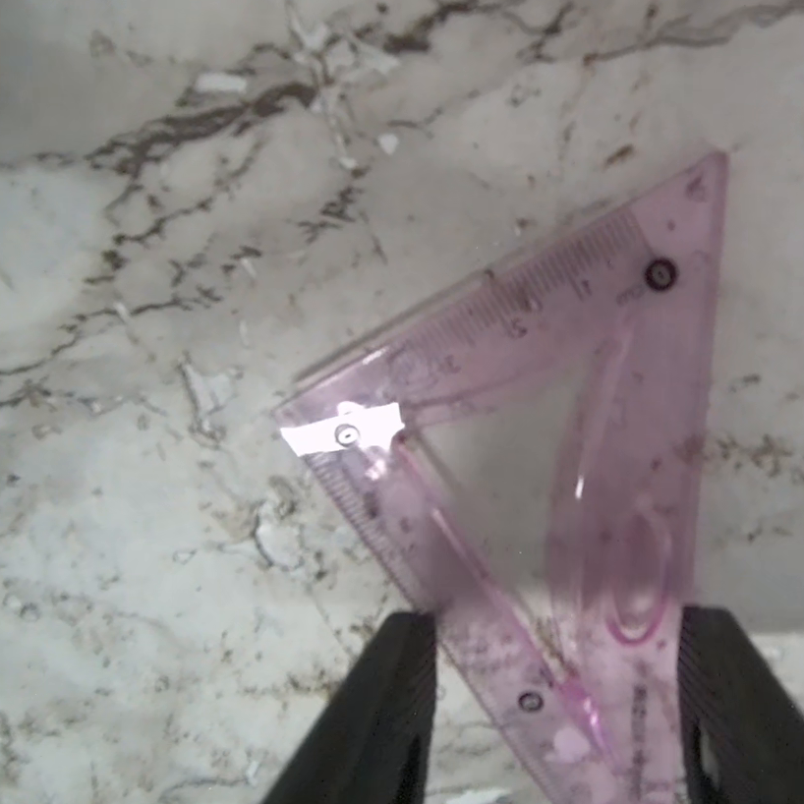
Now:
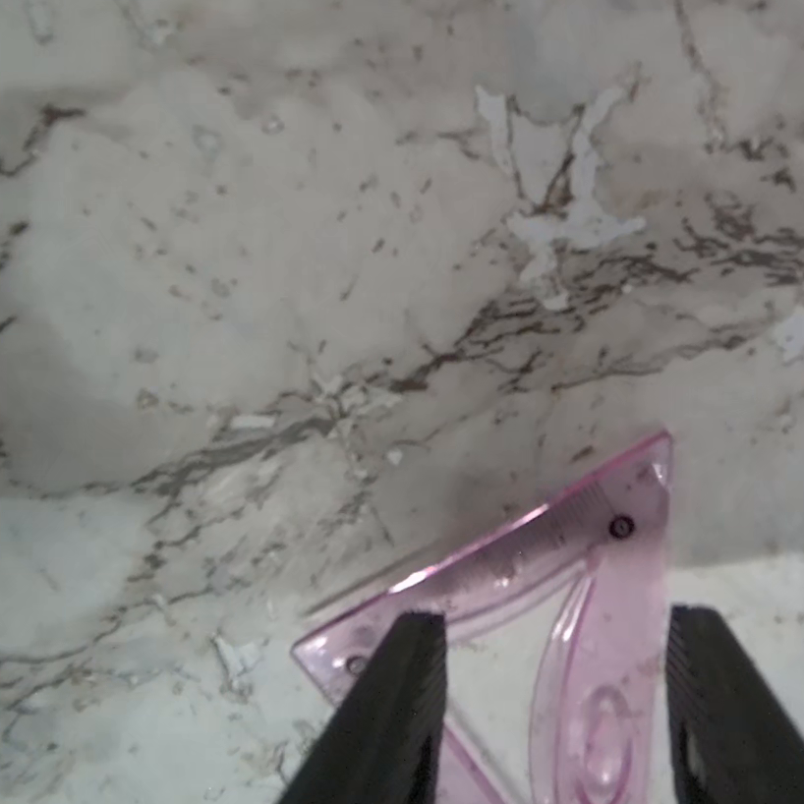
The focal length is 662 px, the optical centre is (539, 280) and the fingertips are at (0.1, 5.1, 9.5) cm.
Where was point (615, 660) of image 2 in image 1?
[647, 437]
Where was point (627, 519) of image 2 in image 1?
[668, 264]
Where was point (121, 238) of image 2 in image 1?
out of view
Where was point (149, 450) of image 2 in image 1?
[106, 114]
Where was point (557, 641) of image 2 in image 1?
[579, 412]
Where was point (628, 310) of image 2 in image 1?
out of view
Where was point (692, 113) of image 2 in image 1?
out of view
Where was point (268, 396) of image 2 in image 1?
[240, 49]
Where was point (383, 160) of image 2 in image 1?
out of view
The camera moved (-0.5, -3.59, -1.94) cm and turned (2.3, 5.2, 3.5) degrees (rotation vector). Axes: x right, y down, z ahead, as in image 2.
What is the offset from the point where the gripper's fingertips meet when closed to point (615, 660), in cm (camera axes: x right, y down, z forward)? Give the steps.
Same point in image 1: (647, 437)
Lens distortion: small, but non-square pixels can throw off triangulation
Depth by eye ≈ 11.1 cm
Right of the camera ≈ 1.3 cm
Down from the camera ≈ 5.9 cm
From the fingertips = (right, down, depth) - fingertips = (1.3, 5.9, 11.1) - (0.1, 5.1, 9.5) = (1.2, 0.8, 1.6) cm
Would closing now pinch that exact spot? maybe
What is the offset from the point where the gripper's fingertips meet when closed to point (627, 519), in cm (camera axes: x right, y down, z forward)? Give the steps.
Same point in image 1: (668, 264)
Lens distortion: small
Corrected for the turn = (668, 264) rotated by (-2.3, -5.2, -3.5) degrees = (606, 285)
Disparity in y = 285 - 519 = -234 px
Pixels from centre = 285 - 280 = 5 px
Depth = (focal length × move down - pixels from centre × move ahead) / disparity = (662 × (-3.59) - 5 × (-1.94)) / (-234) = (-2376.58 - (-9.7)) / (-234) = -2366.88 / (-234) = 10.1 cm
Right of the camera ≈ 1.3 cm
Down from the camera ≈ 3.4 cm
From the fingertips = (right, down, depth) - fingertips = (1.3, 3.4, 10.1) - (0.1, 5.1, 9.5) = (1.2, -1.7, 0.6) cm
Would closing now pinch that exact spot? maybe
